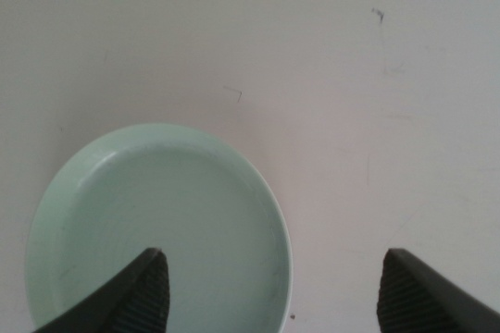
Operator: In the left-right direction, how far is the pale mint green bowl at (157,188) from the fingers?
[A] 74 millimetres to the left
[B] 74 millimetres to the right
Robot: A
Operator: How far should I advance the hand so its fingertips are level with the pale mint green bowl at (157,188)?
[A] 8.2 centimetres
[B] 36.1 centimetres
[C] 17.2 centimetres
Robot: C
